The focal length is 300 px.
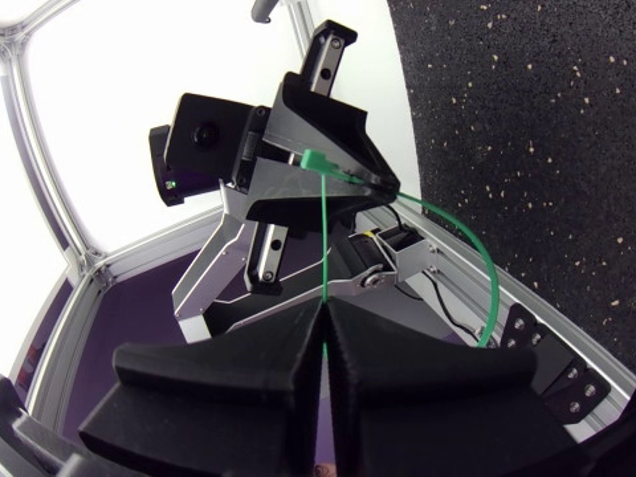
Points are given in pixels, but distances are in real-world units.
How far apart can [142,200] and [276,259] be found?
0.674 meters

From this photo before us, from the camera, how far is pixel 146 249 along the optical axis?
0.706 metres

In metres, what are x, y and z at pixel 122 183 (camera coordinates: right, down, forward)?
(-0.500, -0.133, 0.644)

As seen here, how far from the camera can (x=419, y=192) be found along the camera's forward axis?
48.2cm

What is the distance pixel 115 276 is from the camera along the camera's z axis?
27.57 inches

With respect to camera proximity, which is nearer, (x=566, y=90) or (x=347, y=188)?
(x=347, y=188)

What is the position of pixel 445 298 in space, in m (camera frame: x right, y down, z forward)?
(0.235, 0.114, 0.515)

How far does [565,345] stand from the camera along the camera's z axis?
0.679 ft

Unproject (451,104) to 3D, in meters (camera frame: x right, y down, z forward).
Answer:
(0.150, -0.151, 0.293)

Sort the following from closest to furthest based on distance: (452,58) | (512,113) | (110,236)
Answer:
(512,113)
(452,58)
(110,236)

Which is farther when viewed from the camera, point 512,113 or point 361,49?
point 361,49

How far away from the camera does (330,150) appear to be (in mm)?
98

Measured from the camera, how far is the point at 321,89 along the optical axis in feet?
0.483

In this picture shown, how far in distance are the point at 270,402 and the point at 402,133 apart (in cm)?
47.8

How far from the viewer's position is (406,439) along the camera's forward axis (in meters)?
0.031

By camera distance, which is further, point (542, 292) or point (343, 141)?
point (542, 292)

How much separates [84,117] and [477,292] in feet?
2.911

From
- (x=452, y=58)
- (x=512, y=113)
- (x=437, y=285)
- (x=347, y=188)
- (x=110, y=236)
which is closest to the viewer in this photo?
(x=347, y=188)

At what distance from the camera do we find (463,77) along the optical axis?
0.255 metres

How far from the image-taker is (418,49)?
298mm

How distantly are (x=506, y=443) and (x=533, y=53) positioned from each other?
266 millimetres

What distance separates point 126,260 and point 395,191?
2.691 ft

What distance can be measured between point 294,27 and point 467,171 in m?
0.552
